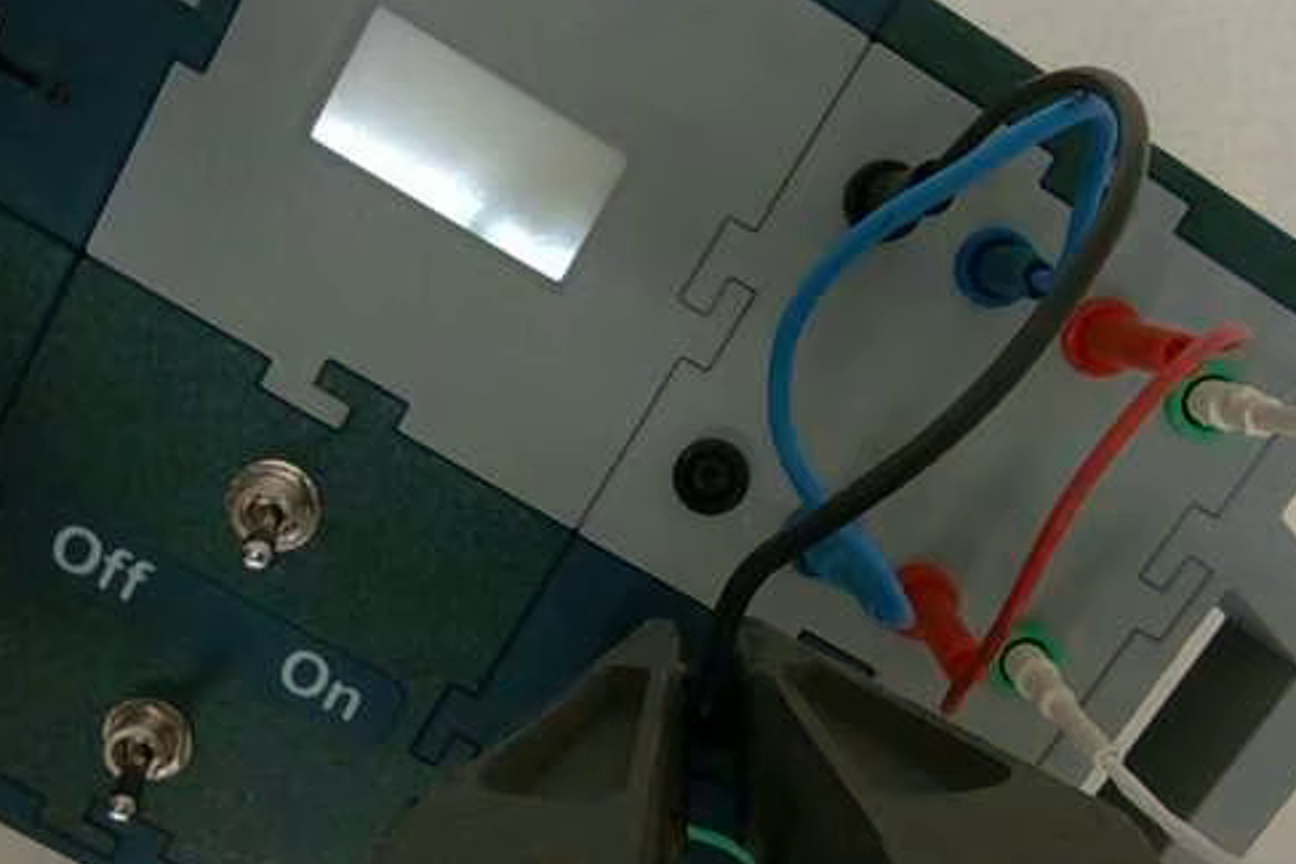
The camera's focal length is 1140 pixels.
To set a cup down as far from the toggle switches as possible, which side of the image should it go on, right or left? Format: JSON
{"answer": "right"}

Which direction, right or left, would you tug the toggle switches to get it nearer the middle of the image? Format: JSON
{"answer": "right"}

